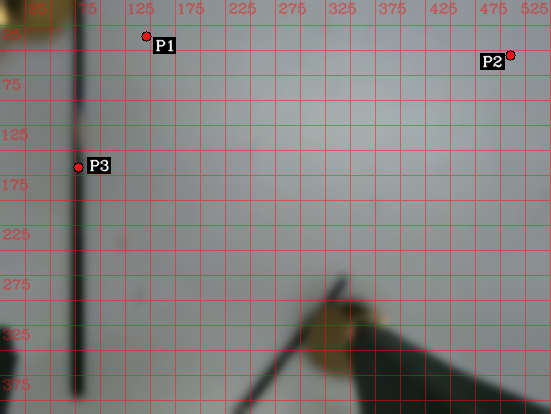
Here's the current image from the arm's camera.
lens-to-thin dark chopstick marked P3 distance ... 28.2 cm
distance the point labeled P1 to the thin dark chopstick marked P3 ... 7.2 cm
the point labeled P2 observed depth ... 31.6 cm
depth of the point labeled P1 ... 28.8 cm
